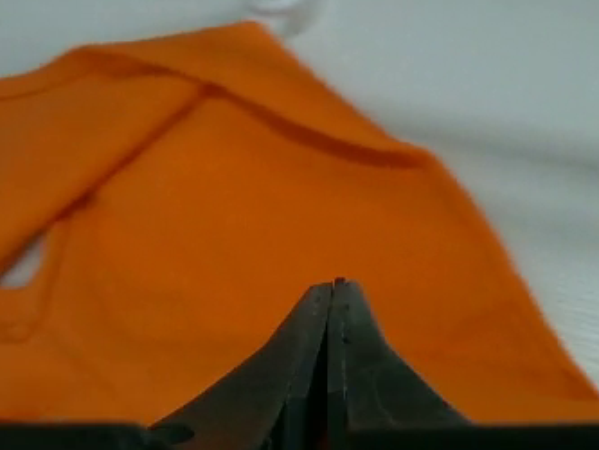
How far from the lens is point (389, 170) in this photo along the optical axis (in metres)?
0.44

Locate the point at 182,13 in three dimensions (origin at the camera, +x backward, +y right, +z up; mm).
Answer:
(-564, -91, 166)

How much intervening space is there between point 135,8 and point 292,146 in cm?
21.9

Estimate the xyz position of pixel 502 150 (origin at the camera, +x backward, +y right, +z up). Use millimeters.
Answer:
(-427, 125, 46)

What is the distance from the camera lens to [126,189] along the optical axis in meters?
0.48

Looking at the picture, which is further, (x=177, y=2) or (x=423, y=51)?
(x=177, y=2)

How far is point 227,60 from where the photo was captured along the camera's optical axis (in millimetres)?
480

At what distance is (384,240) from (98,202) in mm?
200

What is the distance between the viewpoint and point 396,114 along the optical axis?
1.516 feet

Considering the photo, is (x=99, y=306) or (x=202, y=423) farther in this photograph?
(x=99, y=306)

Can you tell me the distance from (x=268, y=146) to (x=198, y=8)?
0.547 ft

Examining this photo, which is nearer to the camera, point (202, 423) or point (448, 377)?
point (202, 423)

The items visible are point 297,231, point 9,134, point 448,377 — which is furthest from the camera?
point 9,134

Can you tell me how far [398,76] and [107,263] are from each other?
0.741 ft

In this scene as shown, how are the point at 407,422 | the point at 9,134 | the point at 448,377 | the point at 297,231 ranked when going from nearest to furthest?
1. the point at 407,422
2. the point at 448,377
3. the point at 297,231
4. the point at 9,134

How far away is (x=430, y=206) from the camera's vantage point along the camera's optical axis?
41.8 cm

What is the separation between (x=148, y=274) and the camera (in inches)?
17.49

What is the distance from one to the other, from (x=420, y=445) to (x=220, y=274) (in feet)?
1.31

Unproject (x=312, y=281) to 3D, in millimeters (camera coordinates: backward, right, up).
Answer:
(-418, 8, -33)

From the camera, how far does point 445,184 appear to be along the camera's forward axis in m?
0.42

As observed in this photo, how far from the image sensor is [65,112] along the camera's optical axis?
0.53 metres

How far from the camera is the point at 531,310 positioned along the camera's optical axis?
0.37 m

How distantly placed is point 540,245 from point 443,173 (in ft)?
0.23
